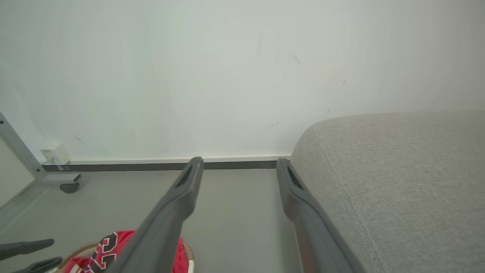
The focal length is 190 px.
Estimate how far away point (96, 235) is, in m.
0.597
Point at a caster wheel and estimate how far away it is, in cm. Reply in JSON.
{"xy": [70, 186], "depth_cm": 75.8}
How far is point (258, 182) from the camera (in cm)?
74.4
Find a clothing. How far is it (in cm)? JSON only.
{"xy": [110, 246], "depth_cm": 39.1}
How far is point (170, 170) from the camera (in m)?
0.848
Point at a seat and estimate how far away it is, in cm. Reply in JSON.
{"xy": [397, 182], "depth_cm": 22.8}
